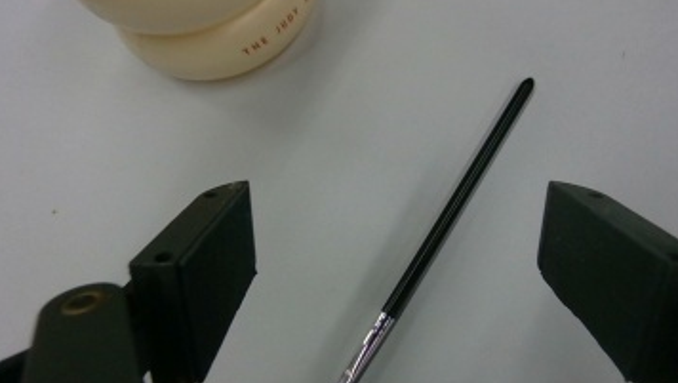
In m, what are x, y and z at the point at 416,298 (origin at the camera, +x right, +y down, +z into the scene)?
(0.028, 0.039, 0.151)

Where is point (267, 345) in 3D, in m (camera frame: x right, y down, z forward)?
(-0.026, 0.057, 0.156)

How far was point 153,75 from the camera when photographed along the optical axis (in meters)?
0.212

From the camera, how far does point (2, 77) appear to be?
233 mm

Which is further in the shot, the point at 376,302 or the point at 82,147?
the point at 82,147

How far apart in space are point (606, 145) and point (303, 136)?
0.406 ft

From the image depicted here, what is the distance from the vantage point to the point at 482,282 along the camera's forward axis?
148 millimetres

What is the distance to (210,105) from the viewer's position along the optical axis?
19.8 centimetres

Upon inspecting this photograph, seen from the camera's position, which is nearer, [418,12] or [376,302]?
[376,302]

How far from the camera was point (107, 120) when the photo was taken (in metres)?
0.207

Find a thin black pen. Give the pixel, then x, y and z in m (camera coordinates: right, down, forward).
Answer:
(456, 206), at (0.045, 0.006, 0.158)

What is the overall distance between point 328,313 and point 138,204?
0.098 m

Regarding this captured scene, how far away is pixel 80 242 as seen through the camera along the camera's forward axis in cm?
18.6

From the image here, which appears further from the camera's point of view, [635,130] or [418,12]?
[418,12]

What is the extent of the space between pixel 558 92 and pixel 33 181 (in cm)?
24.2

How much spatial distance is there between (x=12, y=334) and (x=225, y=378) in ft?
0.311

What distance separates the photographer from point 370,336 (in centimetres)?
14.9

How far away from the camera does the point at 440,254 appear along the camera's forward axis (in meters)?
0.154
